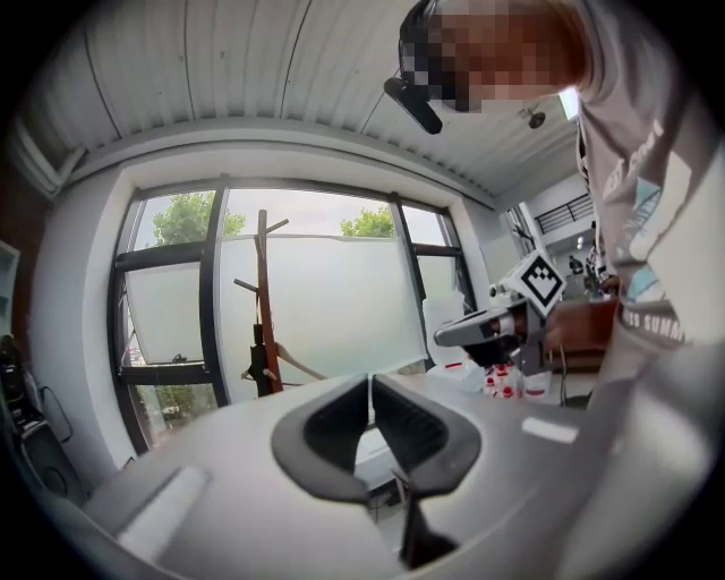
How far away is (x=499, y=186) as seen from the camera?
2.070 metres

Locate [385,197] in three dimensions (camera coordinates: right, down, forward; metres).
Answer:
(0.218, -1.016, 1.718)

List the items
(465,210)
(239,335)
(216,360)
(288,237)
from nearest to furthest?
(216,360), (239,335), (288,237), (465,210)

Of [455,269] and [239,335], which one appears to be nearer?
[239,335]

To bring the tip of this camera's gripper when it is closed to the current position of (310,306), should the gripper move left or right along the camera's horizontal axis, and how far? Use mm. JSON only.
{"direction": "left", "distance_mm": 411}

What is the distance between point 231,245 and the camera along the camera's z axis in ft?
3.416

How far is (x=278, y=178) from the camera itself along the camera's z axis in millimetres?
1238

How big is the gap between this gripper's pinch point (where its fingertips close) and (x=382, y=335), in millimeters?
1364

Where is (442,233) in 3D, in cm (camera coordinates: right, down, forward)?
(105.2, -78.2, 216.7)

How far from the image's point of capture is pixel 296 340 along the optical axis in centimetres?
113.6

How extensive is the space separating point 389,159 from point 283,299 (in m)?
1.542

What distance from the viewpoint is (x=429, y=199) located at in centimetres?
192.9

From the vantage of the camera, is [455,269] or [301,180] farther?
[455,269]

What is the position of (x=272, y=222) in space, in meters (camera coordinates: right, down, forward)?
(-0.751, -0.551, 1.224)

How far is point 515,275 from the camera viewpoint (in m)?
0.184

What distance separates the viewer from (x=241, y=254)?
1067 millimetres

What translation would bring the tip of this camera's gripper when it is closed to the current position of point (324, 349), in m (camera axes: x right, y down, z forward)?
(-0.312, 0.382, 1.097)

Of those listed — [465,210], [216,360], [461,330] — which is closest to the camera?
[461,330]

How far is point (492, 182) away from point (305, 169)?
2641mm

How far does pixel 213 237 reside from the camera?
91.5 cm

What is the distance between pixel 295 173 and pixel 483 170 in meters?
2.339

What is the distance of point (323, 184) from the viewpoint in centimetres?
141.9

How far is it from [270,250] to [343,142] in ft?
3.459

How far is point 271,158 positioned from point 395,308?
5.358 feet

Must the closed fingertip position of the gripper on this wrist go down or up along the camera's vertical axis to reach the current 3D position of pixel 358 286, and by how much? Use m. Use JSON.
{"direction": "up", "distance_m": 0.092}

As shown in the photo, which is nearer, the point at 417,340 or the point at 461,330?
the point at 461,330

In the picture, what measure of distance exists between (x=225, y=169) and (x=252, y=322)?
122.9cm
